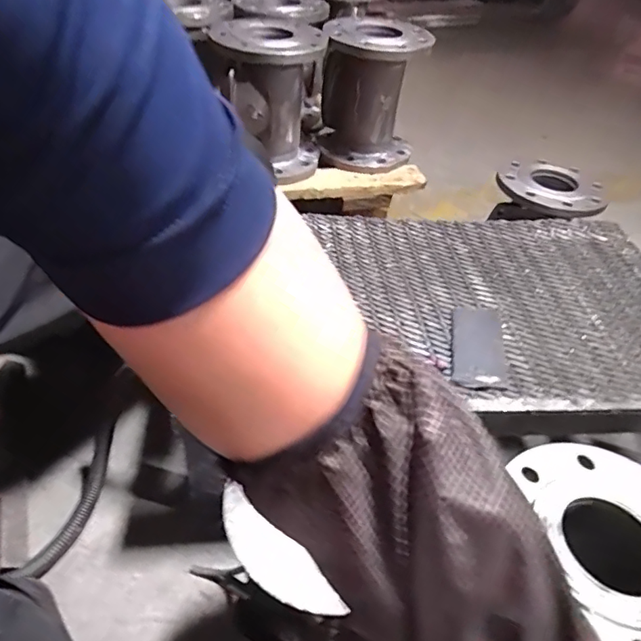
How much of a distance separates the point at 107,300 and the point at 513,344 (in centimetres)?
57.0

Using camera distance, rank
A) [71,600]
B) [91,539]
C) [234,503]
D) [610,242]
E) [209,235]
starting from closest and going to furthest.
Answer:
[209,235] < [234,503] < [71,600] < [91,539] < [610,242]

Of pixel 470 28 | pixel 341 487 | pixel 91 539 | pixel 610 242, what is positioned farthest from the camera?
pixel 470 28

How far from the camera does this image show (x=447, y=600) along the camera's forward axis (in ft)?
0.679

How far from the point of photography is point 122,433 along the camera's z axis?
2.329ft

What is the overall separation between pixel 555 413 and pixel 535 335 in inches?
4.77

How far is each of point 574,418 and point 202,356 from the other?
531mm

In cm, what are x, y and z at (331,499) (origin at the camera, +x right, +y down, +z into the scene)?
(0.4, 6.8, 19.3)

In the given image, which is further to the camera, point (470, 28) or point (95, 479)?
point (470, 28)

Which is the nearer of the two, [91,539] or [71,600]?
[71,600]

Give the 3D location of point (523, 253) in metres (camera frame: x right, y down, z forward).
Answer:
(0.311, -0.102, 0.792)

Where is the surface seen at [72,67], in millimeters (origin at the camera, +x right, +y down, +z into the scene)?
(-61, -62, 126)

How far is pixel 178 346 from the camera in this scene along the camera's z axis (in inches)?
6.65

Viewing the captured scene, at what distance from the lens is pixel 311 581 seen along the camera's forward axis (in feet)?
1.201

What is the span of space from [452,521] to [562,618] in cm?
7.5

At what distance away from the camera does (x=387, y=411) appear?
0.642ft

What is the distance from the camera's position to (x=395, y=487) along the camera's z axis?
0.645ft

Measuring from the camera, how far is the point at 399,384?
202mm

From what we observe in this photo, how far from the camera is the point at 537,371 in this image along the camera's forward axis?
1.999 ft

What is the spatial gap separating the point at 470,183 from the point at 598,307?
0.747m

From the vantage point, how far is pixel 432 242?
2.605 ft

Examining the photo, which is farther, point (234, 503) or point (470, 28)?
point (470, 28)

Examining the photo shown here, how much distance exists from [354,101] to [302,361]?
2.920ft
